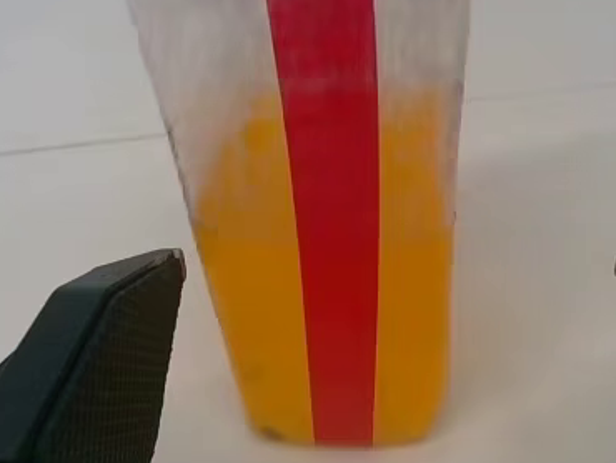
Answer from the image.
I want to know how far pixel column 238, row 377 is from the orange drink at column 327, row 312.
28 millimeters
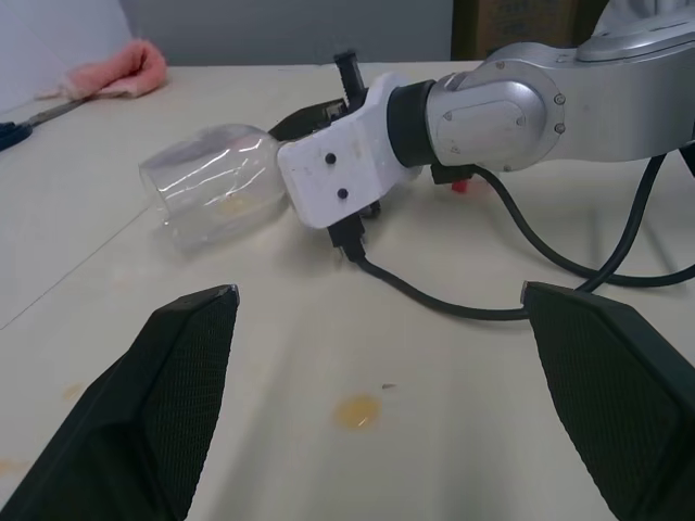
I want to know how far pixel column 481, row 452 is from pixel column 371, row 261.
125 millimeters
